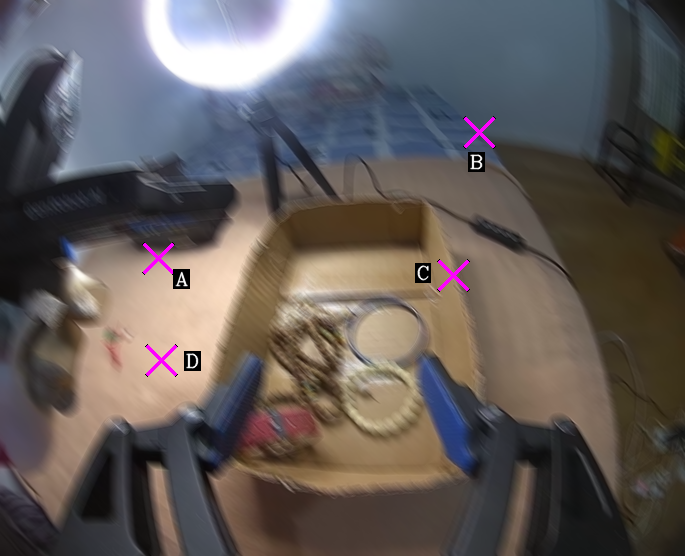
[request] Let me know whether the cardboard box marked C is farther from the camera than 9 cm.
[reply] yes
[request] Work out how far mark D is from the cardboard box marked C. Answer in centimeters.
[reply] 32.0
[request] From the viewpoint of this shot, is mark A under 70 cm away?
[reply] yes
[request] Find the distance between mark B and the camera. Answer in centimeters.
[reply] 132.8
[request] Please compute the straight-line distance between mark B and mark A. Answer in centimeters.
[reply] 168.7
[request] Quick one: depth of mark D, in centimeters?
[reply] 26.1
